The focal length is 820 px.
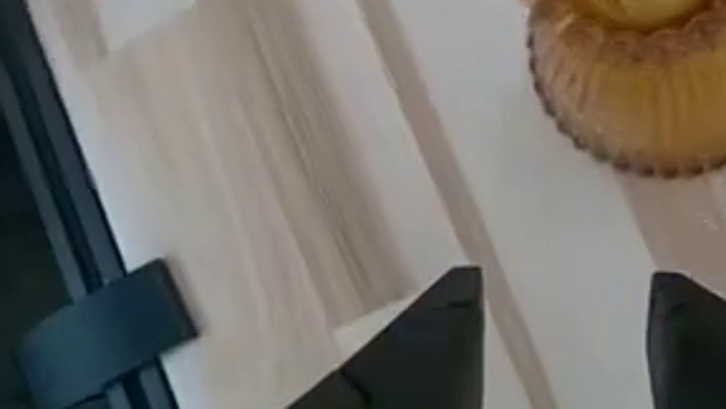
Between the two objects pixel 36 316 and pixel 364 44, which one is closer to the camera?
pixel 364 44

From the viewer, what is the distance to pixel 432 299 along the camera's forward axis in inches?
3.68

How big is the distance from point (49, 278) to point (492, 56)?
0.150 m

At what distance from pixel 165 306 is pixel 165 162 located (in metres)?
0.041

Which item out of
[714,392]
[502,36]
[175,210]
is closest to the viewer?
[714,392]

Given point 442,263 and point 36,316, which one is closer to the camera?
point 442,263

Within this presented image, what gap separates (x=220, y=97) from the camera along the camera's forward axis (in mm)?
238

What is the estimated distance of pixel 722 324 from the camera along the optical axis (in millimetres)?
81

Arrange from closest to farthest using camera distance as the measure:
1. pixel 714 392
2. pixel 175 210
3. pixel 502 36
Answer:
pixel 714 392, pixel 502 36, pixel 175 210

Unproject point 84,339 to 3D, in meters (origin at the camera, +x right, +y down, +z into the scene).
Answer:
(-0.078, 0.038, 0.253)

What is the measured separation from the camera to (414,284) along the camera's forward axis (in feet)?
0.707

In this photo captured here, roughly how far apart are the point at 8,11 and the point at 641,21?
8.39 inches

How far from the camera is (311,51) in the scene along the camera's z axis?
22.6 cm

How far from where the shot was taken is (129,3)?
249mm

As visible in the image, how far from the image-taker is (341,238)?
0.224m

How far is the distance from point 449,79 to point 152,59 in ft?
0.296

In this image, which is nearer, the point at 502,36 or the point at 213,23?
the point at 502,36

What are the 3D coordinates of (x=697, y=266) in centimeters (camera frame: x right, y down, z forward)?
(7.9, 1.5, 18.7)

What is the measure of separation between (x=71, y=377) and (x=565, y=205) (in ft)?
0.499

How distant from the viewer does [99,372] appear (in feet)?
0.821

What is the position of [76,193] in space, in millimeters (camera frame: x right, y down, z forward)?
(-83, -4, 258)

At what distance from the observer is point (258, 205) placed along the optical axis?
0.234m

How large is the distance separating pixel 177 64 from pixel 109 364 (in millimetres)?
87
